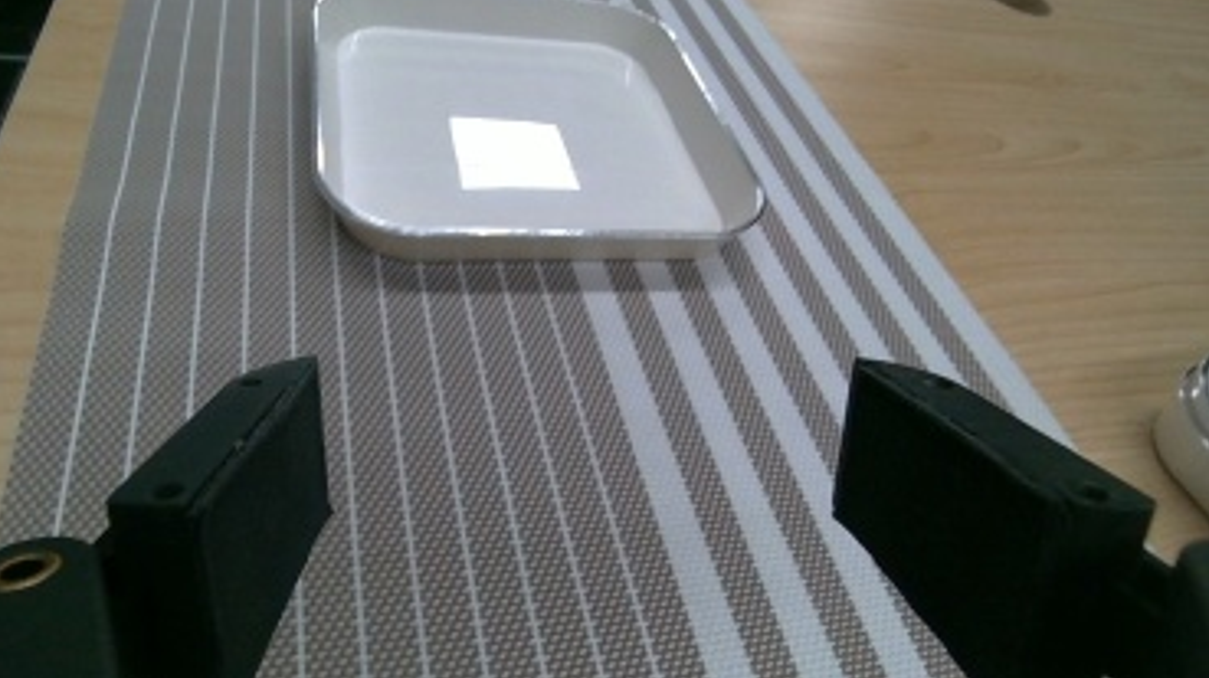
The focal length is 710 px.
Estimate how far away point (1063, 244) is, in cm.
29.9
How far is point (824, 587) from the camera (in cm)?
18.0
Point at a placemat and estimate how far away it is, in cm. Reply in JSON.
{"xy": [591, 584], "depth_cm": 17.0}
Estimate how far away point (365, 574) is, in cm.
16.1
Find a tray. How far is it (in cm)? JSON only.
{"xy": [529, 139], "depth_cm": 27.2}
